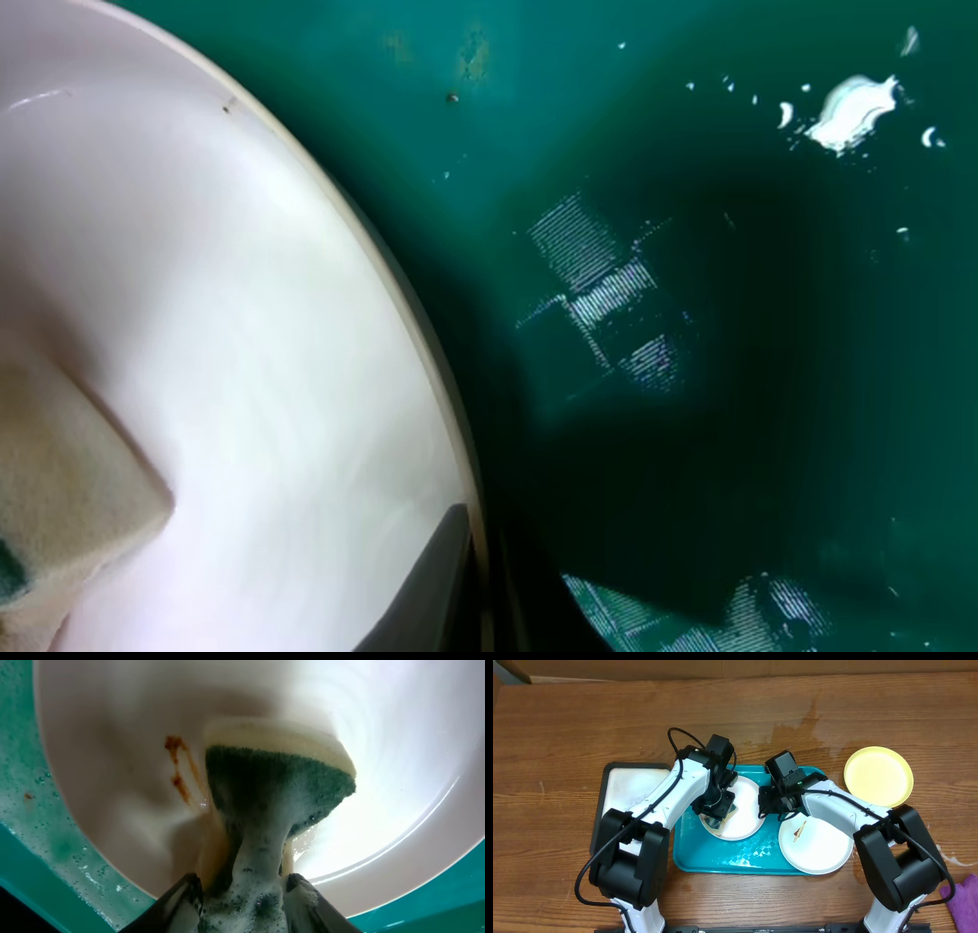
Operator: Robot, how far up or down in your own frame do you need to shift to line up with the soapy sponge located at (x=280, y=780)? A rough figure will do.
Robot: 4cm up
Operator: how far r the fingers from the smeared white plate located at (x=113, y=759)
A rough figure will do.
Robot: roughly 7cm
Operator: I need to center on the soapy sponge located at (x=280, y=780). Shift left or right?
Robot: right
